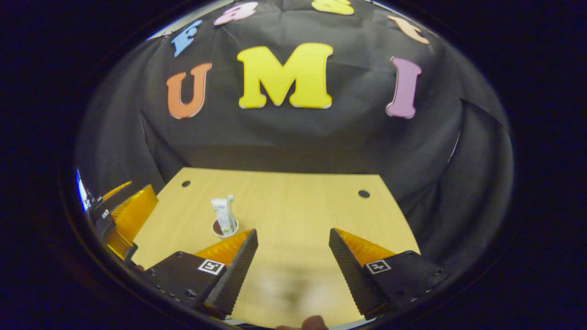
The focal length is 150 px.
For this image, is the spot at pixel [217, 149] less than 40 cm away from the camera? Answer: No.
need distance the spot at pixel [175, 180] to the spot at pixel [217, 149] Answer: Roughly 36.7 cm.
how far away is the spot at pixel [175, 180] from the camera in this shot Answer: Roughly 66.0 cm.
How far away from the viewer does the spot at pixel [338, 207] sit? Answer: Roughly 51.8 cm.
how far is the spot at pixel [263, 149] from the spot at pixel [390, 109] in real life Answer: Roughly 52.9 cm.
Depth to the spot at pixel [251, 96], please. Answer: Roughly 44.9 cm.
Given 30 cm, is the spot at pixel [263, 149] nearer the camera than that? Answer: No.
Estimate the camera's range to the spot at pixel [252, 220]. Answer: Roughly 47.7 cm.
